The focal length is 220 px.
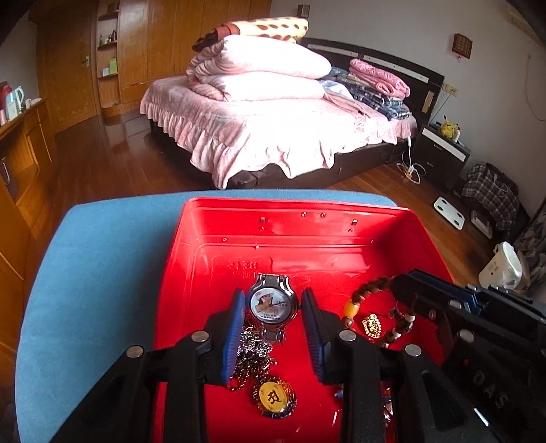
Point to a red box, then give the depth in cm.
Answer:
[309, 222], 23.0 cm

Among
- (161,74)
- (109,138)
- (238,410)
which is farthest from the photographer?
(161,74)

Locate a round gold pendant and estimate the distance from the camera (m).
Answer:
(273, 397), 0.131 m

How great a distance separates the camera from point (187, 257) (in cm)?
18.8

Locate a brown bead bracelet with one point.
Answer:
(363, 291)

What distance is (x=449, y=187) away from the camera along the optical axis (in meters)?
1.503

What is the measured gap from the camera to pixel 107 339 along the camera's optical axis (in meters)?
0.144

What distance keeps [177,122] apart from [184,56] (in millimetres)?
2222

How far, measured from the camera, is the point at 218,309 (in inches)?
7.44

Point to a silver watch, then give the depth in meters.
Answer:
(271,305), 0.116 meters

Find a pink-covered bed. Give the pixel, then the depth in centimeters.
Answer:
(273, 128), 78.4 centimeters

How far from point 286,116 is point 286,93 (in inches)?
10.06

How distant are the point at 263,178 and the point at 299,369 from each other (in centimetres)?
73.2

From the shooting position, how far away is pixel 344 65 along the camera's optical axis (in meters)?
2.050

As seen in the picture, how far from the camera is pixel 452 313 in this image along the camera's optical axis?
6.9 cm

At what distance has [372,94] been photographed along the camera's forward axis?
1.293 metres

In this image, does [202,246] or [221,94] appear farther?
[221,94]

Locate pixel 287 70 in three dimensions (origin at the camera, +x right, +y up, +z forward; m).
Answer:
(0.070, 0.734, 0.893)

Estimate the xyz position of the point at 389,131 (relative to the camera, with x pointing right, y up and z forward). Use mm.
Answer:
(848, 672, 1369)

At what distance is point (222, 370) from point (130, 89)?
332.0 cm

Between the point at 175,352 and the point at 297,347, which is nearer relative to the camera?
the point at 175,352

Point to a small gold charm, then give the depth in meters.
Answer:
[372,325], 0.185 meters

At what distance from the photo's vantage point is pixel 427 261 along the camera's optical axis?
19.4 centimetres
